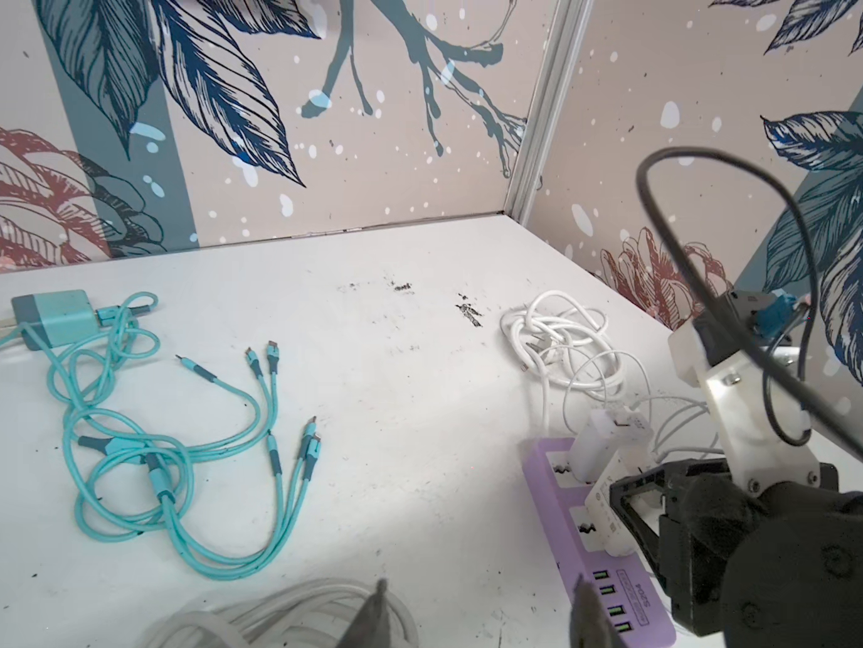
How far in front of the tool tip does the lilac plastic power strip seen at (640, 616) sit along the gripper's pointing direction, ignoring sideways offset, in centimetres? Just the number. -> 10.8
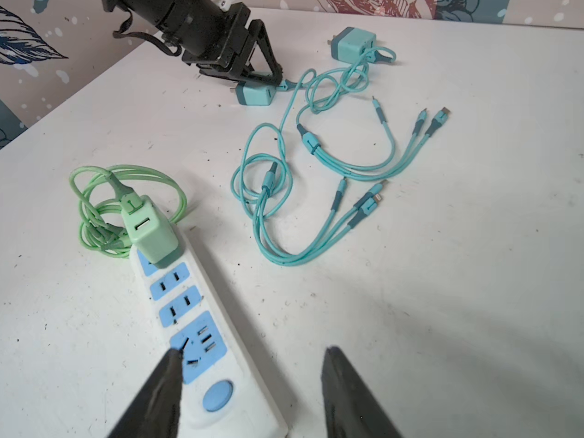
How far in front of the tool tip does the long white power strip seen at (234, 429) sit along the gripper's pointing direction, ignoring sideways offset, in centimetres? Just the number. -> 4.0
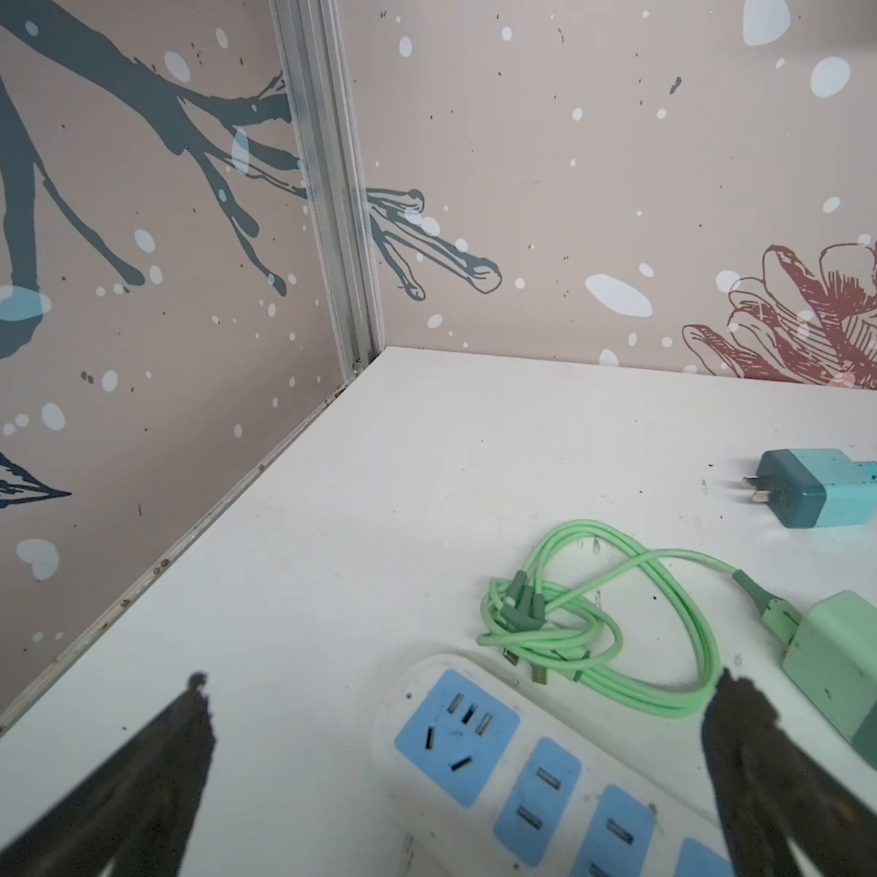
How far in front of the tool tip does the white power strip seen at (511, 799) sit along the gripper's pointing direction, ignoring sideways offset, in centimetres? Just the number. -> 3.0
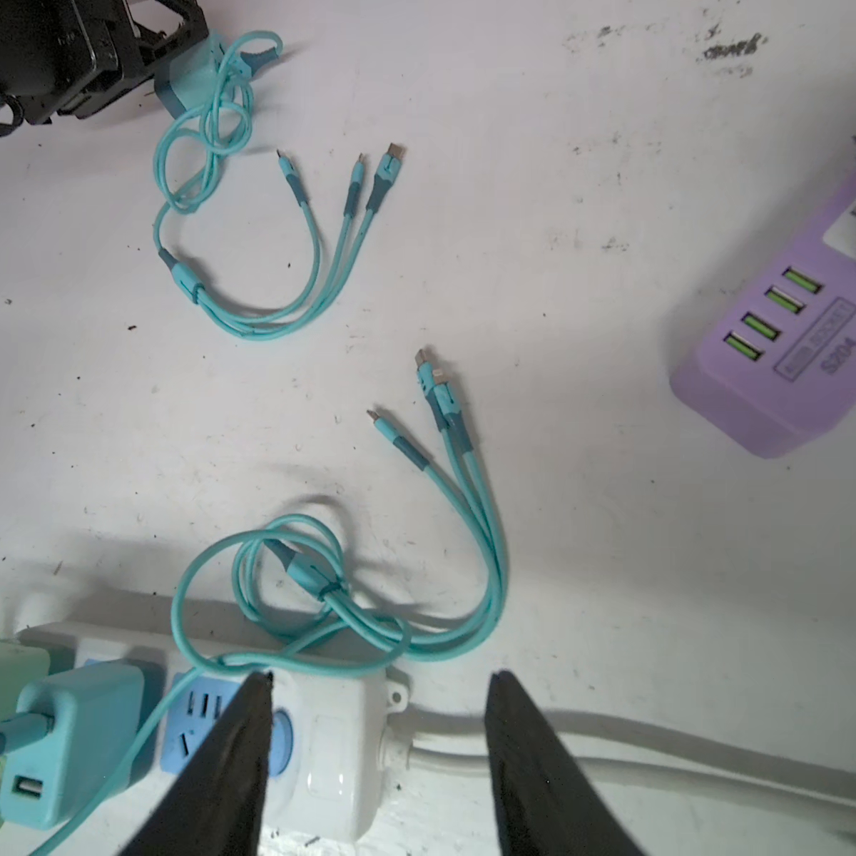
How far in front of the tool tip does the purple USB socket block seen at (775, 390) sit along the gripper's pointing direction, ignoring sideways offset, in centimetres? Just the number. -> 8.9
